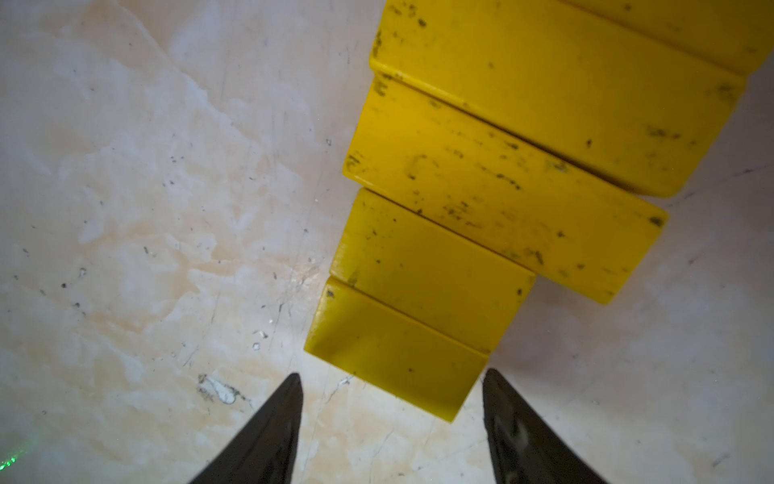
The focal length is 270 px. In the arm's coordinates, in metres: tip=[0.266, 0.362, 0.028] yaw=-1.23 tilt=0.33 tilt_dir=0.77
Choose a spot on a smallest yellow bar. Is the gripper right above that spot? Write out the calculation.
Smallest yellow bar: pixel (398, 351)
Spot straight below the gripper: (391, 387)
Offset right in the picture ≈ 0.003 m
Offset up in the picture ≈ 0.014 m
Picture right, in the arm's axes = (cos(yaw), sin(yaw)) = (cos(-1.23), sin(-1.23)) = (0.334, -0.942)
Picture up, in the arm's axes = (-sin(yaw), cos(yaw)) = (0.942, 0.334)
Move = offset right × picture right + offset up × picture up = 0.003 × (0.334, -0.942) + 0.014 × (0.942, 0.334) = (0.014, 0.002) m
Goal = tip + move = (0.266, 0.362) + (0.014, 0.002) = (0.280, 0.364) m
Length of the move = √(0.014² + 0.002²) = 0.014 m
Lined up (within 0.02 m)? 0.014 < 0.02, so yes
